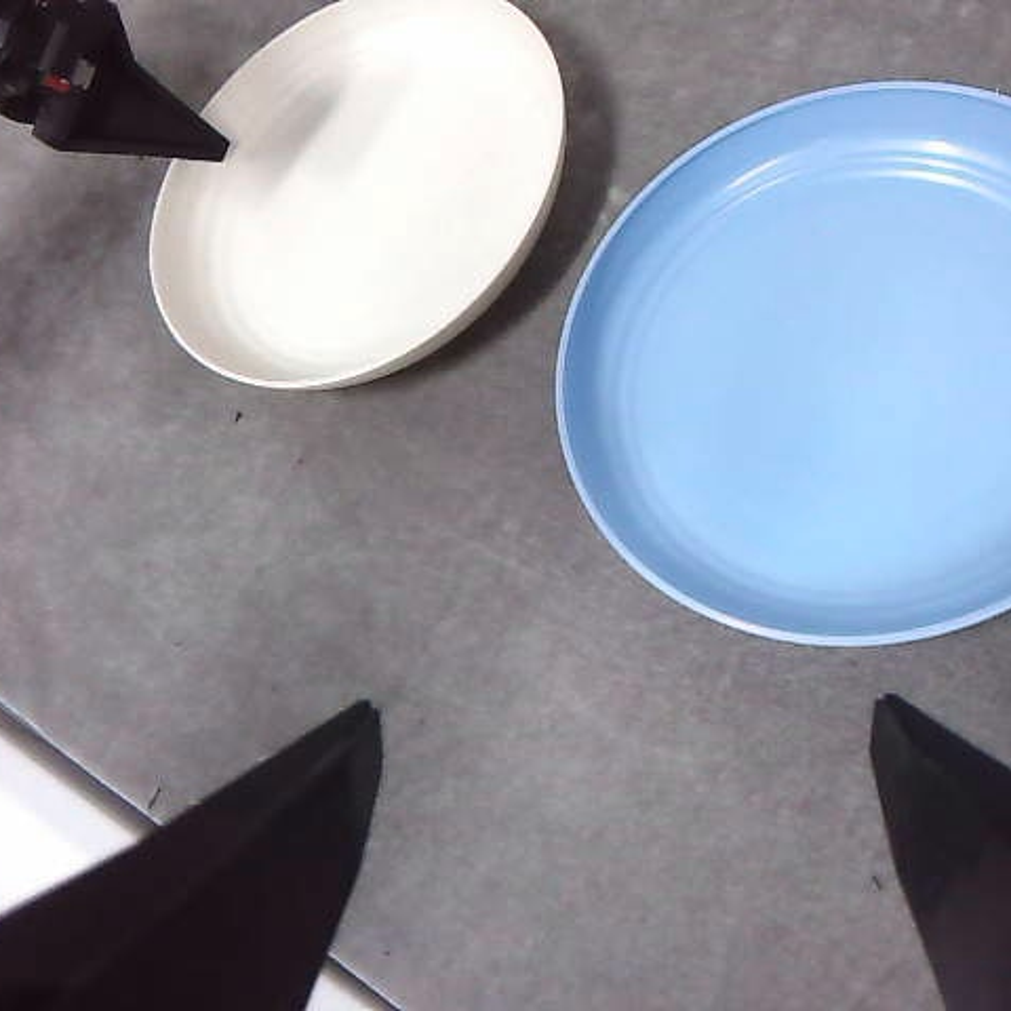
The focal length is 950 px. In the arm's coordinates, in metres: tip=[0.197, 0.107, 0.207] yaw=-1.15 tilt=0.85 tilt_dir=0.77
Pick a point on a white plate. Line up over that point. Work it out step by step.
White plate: at (378, 201)
Where the gripper would land: (849, 841)
Offset right in the image ≈ -0.179 m
Offset up in the image ≈ 0.270 m
Image right, in the arm's axes = (cos(yaw), sin(yaw)) = (cos(-1.15), sin(-1.15)) = (0.408, -0.913)
Image up, in the arm's axes = (-sin(yaw), cos(yaw)) = (0.913, 0.408)
Move = offset right · image right + offset up · image up = -0.179 · (0.408, -0.913) + 0.270 · (0.913, 0.408) = (0.173, 0.274) m
Goal = tip + move = (0.197, 0.107) + (0.173, 0.274) = (0.370, 0.381) m
Distance to move = √(0.173² + 0.274²) = 0.324 m
Lined up to begin with (within 0.02 m)? 0.324 ≥ 0.02, so no
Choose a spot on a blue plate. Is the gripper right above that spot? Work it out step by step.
Blue plate: at (877, 357)
Where the gripper would land: (849, 841)
Offset right in the image ≈ 0.024 m
Offset up in the image ≈ 0.155 m
Image right, in the arm's axes = (cos(yaw), sin(yaw)) = (cos(-1.15), sin(-1.15)) = (0.408, -0.913)
Image up, in the arm's axes = (-sin(yaw), cos(yaw)) = (0.913, 0.408)
Move = offset right · image right + offset up · image up = 0.024 · (0.408, -0.913) + 0.155 · (0.913, 0.408) = (0.151, 0.041) m
Goal = tip + move = (0.197, 0.107) + (0.151, 0.041) = (0.348, 0.148) m
Distance to move = √(0.151² + 0.041²) = 0.156 m
Lined up (within 0.02 m)? 0.156 ≥ 0.02, so no
